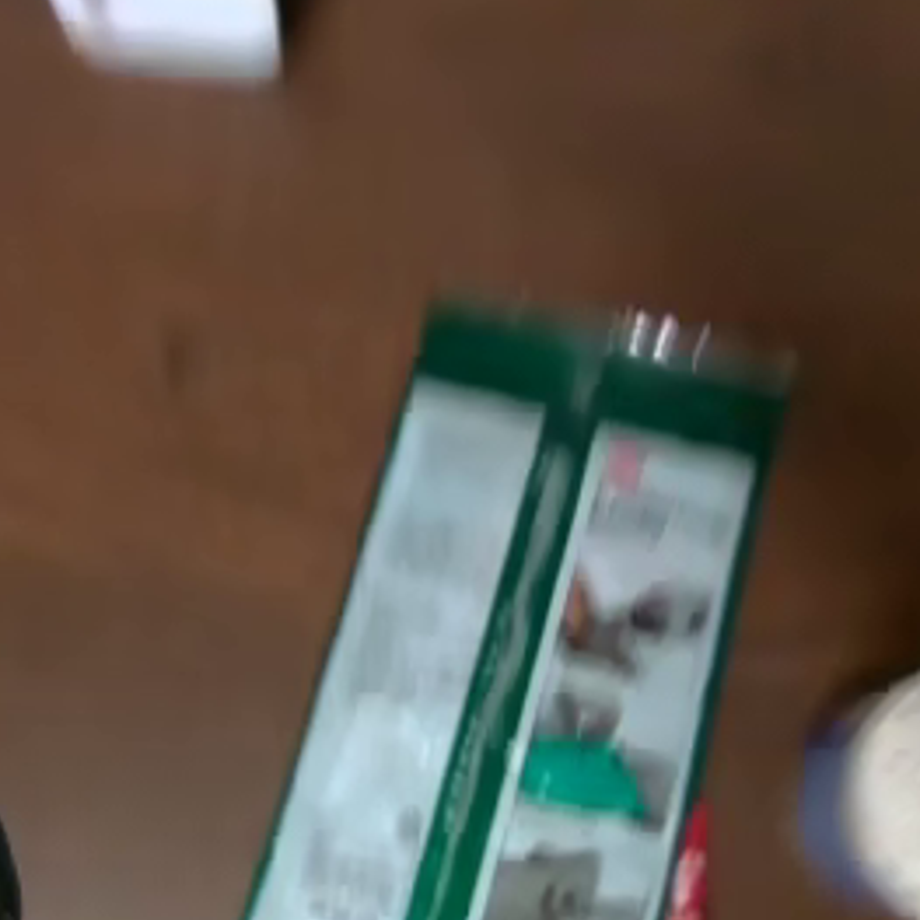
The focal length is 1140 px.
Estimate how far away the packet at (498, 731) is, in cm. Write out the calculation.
Actual size ≈ 13.1 cm
Edges: (319, 690), (694, 776)
Apparent size = sqrt((694 - 319)^2 + (776 - 690)^2) = 385 px
Depth = focal length * actual size / apparent size = 1140 * 13.1 / 385 = 38.8 cm
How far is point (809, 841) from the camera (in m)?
0.38
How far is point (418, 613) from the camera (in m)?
0.40
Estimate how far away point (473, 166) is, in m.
0.46
